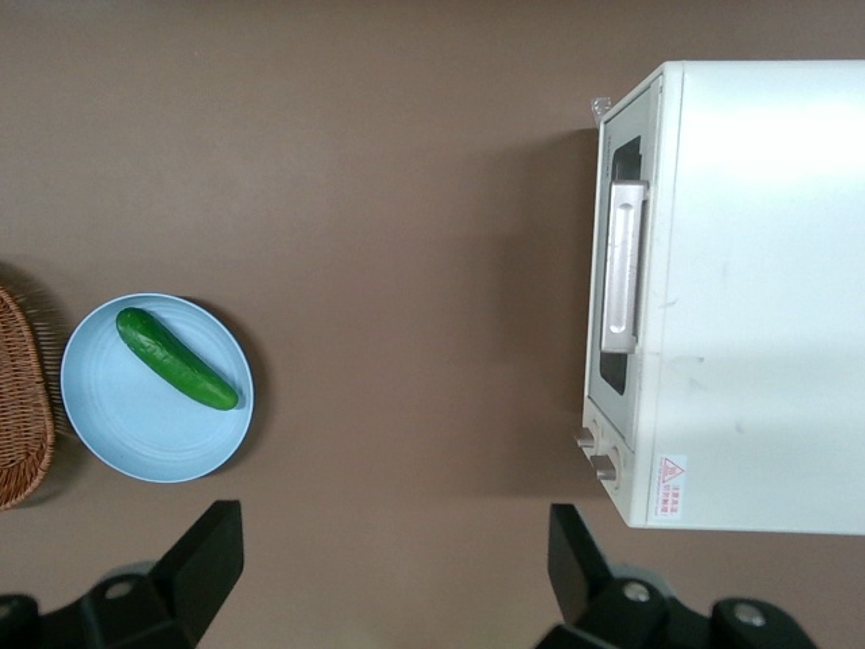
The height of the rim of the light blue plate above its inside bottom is 1.7 cm.
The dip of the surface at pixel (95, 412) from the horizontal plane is 24°.
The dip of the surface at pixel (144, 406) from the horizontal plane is 0°.
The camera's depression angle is 81°.
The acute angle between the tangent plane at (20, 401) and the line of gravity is 89°.
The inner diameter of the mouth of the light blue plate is 21.5 cm.
